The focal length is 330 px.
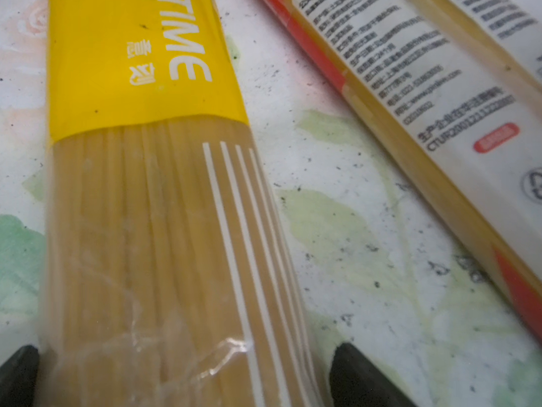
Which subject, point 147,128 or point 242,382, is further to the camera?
point 147,128

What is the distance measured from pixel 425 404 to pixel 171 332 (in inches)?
3.31

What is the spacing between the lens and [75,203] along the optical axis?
0.285 feet

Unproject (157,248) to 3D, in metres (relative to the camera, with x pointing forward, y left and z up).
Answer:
(0.082, 0.029, -0.011)

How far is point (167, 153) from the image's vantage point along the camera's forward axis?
0.097m

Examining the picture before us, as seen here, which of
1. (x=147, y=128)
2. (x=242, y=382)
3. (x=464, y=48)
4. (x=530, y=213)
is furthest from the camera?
(x=464, y=48)

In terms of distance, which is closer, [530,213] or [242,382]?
[242,382]

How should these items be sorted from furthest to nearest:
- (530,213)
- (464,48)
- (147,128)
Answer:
(464,48) → (530,213) → (147,128)

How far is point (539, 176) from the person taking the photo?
12.2cm

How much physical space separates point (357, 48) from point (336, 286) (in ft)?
0.289

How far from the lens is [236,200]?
95mm

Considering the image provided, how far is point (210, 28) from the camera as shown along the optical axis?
13.1 cm

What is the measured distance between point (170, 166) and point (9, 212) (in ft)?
0.237

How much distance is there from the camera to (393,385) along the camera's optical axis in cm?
8.8

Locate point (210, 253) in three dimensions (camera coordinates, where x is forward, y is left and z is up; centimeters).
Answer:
(8.6, 1.6, -1.2)

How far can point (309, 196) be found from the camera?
0.139 meters

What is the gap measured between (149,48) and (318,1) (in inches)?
3.22

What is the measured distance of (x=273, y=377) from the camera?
3.08 inches

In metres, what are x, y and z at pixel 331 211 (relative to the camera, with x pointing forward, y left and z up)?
(0.138, -0.021, -0.002)

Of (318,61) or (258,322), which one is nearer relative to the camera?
(258,322)

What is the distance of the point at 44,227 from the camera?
11.0cm

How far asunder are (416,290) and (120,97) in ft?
0.391

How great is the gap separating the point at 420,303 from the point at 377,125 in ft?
0.205
